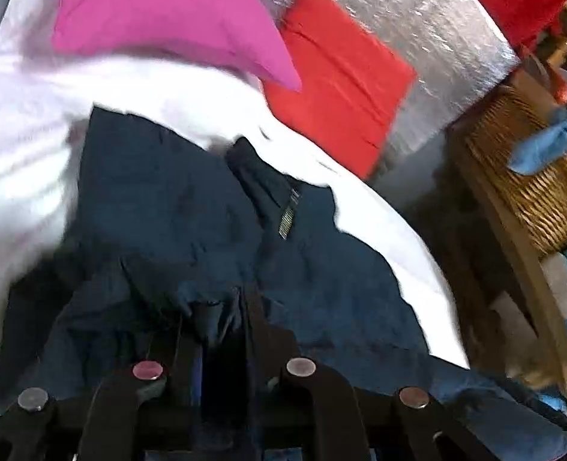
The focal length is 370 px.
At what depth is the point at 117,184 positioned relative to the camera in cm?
25.9

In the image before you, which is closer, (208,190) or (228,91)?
(208,190)

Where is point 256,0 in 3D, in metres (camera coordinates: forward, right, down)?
(0.446, -0.026, -0.322)

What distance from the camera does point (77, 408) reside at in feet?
0.209

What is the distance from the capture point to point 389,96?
0.872 m

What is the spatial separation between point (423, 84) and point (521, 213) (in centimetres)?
44.4

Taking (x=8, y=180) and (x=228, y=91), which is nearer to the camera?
(x=8, y=180)

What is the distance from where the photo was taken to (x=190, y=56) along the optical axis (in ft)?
1.401

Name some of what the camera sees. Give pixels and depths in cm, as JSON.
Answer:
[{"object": "red cushion", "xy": [337, 74], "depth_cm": 78.6}, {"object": "navy padded jacket", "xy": [193, 224], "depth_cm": 29.6}, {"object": "wicker basket", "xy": [523, 183], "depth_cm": 75.1}]

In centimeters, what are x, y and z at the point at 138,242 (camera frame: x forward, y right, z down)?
(25.0, -10.3, 1.0)

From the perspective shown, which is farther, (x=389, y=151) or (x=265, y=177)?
(x=389, y=151)

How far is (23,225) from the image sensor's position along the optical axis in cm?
21.7

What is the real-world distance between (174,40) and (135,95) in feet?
0.304

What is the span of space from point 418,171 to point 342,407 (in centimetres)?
117.3

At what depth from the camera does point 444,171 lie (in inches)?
44.55

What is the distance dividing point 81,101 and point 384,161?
93.1cm

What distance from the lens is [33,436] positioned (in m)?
0.049

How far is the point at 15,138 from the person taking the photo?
0.252 meters
